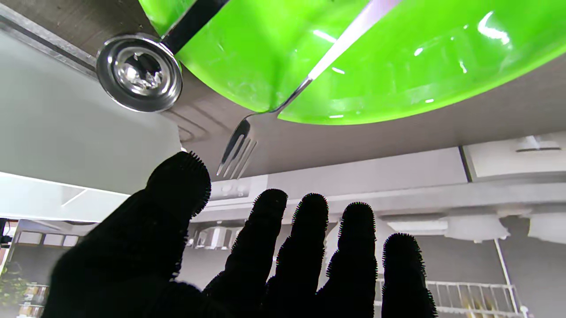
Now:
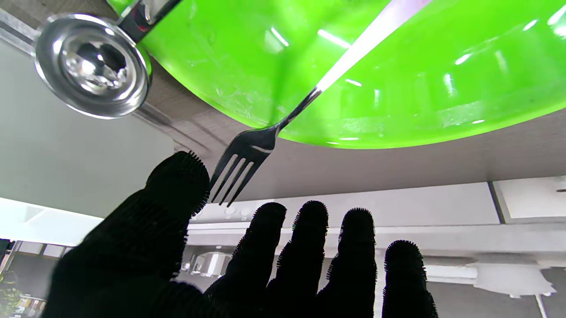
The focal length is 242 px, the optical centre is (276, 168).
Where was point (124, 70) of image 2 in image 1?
[158, 74]
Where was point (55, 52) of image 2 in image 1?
[109, 65]
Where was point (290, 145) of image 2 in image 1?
[287, 124]
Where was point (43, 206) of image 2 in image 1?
[84, 187]
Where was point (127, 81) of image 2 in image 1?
[162, 82]
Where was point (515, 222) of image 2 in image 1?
[480, 180]
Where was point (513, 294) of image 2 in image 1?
[476, 240]
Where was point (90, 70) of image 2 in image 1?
[133, 75]
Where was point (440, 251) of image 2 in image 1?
[418, 209]
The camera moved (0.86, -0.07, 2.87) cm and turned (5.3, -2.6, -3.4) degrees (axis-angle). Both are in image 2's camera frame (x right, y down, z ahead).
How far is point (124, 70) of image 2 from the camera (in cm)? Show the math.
Same point in image 1: (158, 74)
Lens distortion: small
With the camera's turn undone = (158, 74) rotated by (-5.3, 2.6, 3.4) degrees = (180, 94)
Parallax in x = 180 - 124 = 56 px
Pixels from centre = 180 - 276 = -96 px
Depth = (focal length × move right - pixels from centre × move ahead) / parallax = (242 × 0.86 - (-96) × 2.87) / 56 = (208.12 - (-275.52)) / 56 = 483.64 / 56 = 8.6 cm
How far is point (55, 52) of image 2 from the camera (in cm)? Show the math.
Same point in image 1: (109, 65)
Lens distortion: small
With the camera's turn undone = (109, 65) rotated by (-5.3, 2.6, 3.4) degrees = (135, 84)
Parallax in x = 135 - 55 = 80 px
Pixels from centre = 135 - 276 = -141 px
Depth = (focal length × move right - pixels from centre × move ahead) / parallax = (242 × 0.86 - (-141) × 2.87) / 80 = (208.12 - (-404.67)) / 80 = 612.79 / 80 = 7.7 cm
